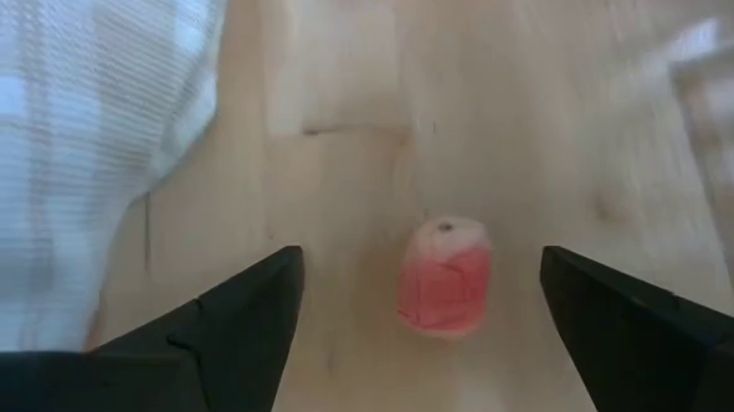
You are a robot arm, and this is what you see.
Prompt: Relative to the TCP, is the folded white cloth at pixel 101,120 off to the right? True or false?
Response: false

